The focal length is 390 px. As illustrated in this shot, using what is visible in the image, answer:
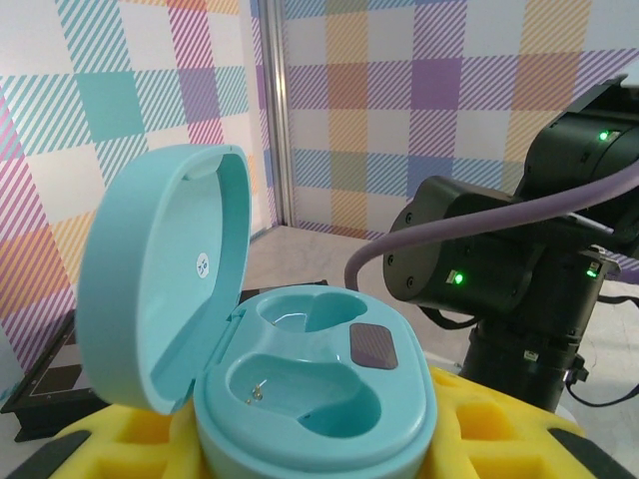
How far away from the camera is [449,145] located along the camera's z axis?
29.32 inches

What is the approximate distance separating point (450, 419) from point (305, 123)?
860 mm

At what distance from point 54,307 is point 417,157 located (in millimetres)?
665

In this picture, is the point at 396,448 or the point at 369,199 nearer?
the point at 396,448

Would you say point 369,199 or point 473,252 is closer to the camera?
point 473,252

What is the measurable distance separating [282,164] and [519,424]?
877mm

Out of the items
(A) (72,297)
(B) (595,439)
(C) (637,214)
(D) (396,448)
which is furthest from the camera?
(A) (72,297)

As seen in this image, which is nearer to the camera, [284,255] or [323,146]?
[284,255]

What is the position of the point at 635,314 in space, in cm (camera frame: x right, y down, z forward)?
(44.5, 10.3, 53.8)

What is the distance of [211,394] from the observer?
6.2 centimetres

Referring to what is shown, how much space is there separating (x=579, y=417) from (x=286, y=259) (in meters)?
0.50

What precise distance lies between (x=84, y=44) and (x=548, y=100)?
701mm

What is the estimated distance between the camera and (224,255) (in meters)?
0.10

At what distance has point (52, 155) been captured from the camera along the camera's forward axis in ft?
1.60

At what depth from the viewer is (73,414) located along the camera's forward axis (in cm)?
39.6

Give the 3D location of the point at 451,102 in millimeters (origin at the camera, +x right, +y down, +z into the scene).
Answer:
(253, -254, 715)

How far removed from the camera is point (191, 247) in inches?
3.27

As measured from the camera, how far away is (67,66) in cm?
48.9

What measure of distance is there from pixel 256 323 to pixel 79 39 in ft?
1.89

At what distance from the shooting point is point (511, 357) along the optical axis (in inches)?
8.85

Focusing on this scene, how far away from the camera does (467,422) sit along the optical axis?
68 millimetres

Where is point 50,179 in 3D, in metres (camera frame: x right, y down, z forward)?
(-0.333, -0.078, 0.490)

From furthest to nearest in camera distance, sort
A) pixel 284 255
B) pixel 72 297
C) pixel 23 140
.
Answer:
pixel 284 255 > pixel 72 297 > pixel 23 140
